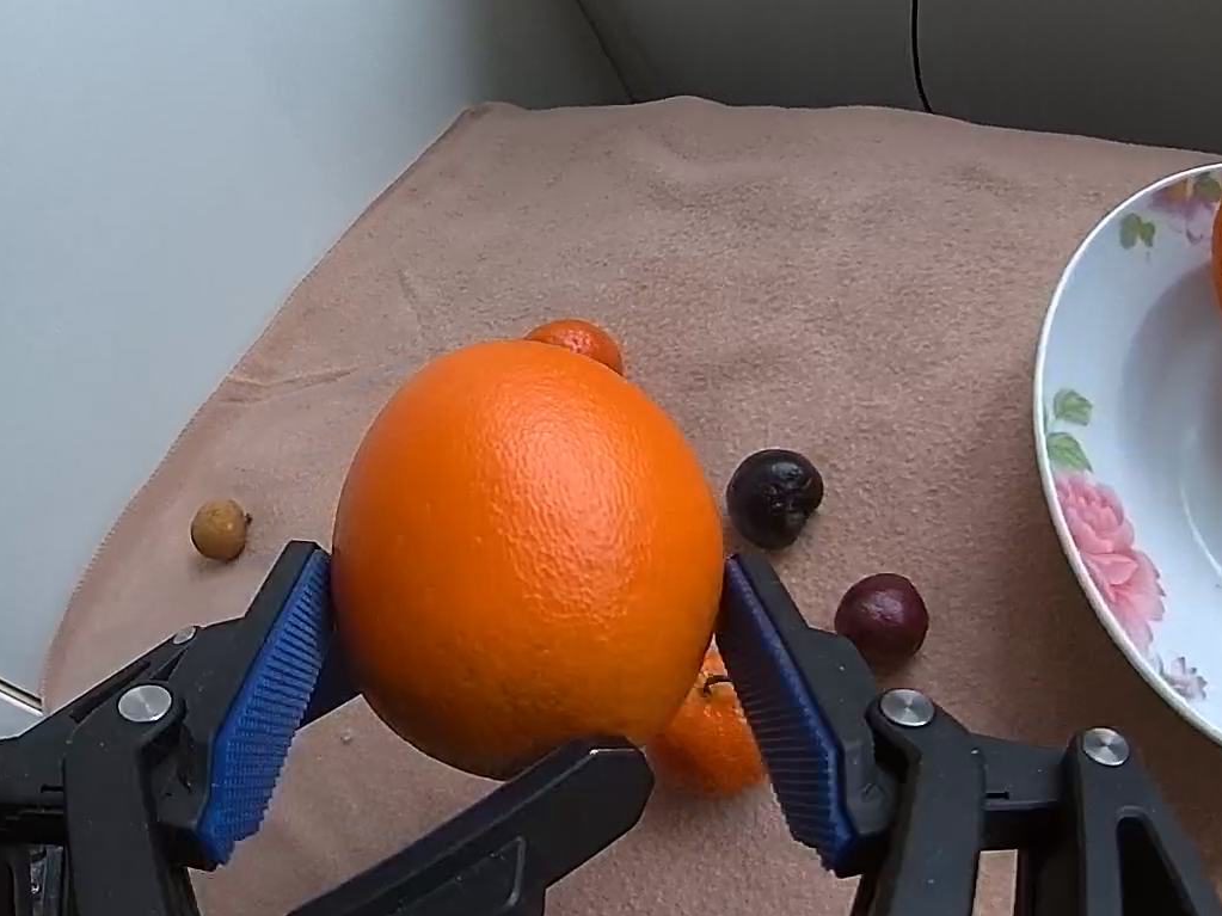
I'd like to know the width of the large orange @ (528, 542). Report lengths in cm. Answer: 5.7cm
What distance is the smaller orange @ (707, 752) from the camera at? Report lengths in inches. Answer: 5.6in
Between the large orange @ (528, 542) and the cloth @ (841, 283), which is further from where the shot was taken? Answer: the cloth
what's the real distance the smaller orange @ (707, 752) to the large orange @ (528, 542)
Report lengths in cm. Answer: 9.2cm
